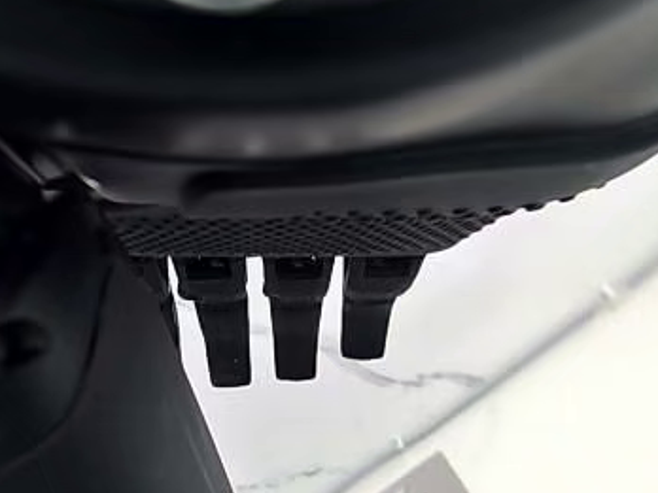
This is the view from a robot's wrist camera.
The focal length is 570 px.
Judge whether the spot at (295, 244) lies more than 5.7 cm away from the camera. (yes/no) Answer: yes
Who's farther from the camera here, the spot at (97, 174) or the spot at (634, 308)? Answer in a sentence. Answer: The spot at (634, 308) is further.
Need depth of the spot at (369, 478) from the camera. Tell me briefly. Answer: About 52.2 cm from the camera.
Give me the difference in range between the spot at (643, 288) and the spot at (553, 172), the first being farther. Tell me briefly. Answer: 38.7 cm behind.
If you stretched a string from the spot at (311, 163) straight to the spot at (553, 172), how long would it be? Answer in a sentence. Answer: It's about 2.8 cm.
